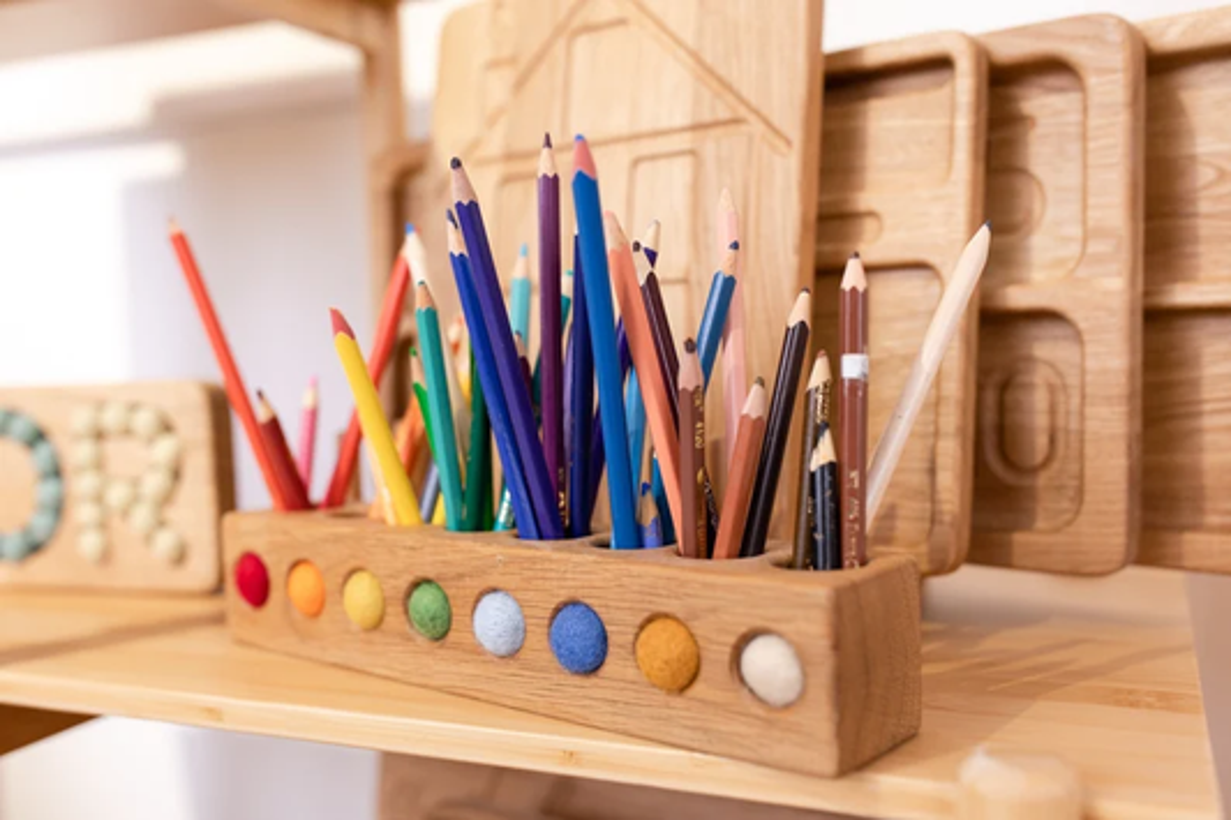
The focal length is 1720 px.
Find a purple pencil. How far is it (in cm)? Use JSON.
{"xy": [548, 315], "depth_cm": 65.3}
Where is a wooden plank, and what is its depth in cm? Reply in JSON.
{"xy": [1063, 299], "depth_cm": 73.0}
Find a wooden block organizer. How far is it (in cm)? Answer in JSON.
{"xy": [627, 597], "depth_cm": 60.7}
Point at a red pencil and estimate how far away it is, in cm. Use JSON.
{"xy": [225, 363], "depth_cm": 75.5}
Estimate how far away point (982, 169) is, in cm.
74.3
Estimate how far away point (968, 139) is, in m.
0.738
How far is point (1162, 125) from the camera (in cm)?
74.4
